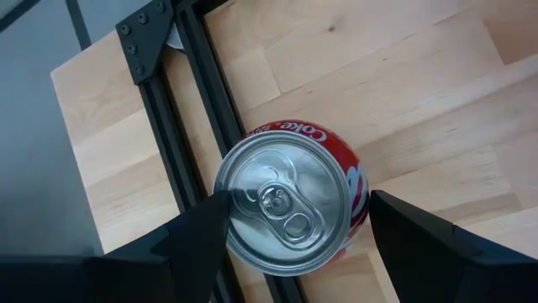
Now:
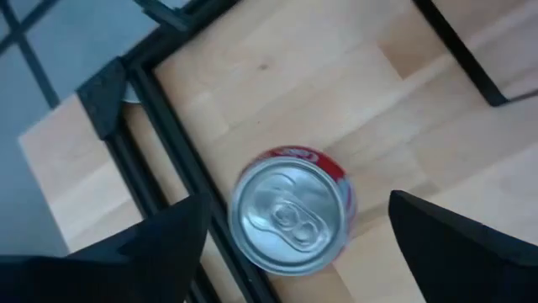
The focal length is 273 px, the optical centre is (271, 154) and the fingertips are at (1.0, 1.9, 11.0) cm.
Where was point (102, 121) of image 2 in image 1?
[140, 64]
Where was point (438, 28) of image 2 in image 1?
out of view
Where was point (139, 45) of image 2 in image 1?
out of view
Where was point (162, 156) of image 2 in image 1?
[200, 113]
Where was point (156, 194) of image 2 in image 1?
[186, 155]
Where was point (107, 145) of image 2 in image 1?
[141, 91]
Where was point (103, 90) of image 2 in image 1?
[146, 29]
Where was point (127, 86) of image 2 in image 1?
[172, 28]
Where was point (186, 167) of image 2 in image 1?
[225, 130]
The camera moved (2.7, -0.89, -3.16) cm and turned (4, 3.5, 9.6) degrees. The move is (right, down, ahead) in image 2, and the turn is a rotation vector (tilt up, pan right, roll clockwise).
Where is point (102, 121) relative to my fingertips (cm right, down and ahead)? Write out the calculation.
Same point in image 1: (140, 64)
Lens distortion: small
With the camera's turn undone = (140, 64) rotated by (-4, -3.5, -9.6) degrees = (109, 107)
Parallax in y = 107 − 121 = -14 px
Pixels from centre = 107 − 154 = -47 px
Depth = (focal length × move down − pixels from centre × move ahead) ÷ parallax = (273 × (-0.89) − (-47) × (-3.16)) ÷ (-14) = (-242.97 − 148.52) ÷ (-14) = -391.49 ÷ (-14) = 28.0 cm
Right of the camera ≈ -17.5 cm
Down from the camera ≈ -3.4 cm
From the fingertips = (right, down, depth) − fingertips = (-17.5, -3.4, 28.0) − (1.0, 1.9, 11.0) = (-18.5, -5.3, 17.0) cm
Between the fingers? no
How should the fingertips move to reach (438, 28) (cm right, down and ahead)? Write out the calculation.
Same point in image 1: out of view, so can't triangulate
Depth by eye ≈ 22.8 cm
Right of the camera ≈ 14.1 cm
Down from the camera ≈ -10.7 cm
From the fingertips = (right, down, depth) − fingertips = (14.1, -10.7, 22.8) − (1.0, 1.9, 11.0) = (13.1, -12.6, 11.8) cm
Between the fingers? no
